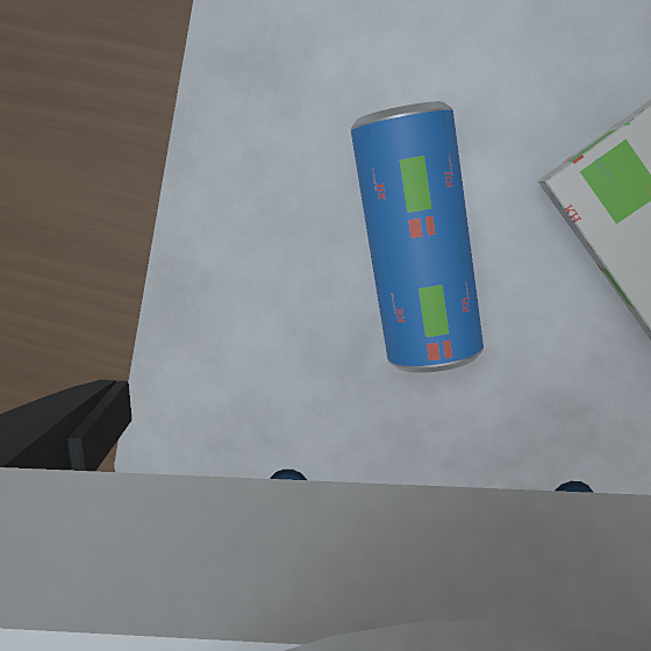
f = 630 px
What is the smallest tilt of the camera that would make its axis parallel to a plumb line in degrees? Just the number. 17
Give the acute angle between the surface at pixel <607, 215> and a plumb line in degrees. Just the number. 90
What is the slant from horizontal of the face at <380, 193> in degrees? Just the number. 33
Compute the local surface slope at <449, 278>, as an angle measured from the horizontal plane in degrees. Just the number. 31
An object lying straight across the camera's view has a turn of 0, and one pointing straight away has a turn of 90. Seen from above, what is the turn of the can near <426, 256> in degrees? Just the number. 80
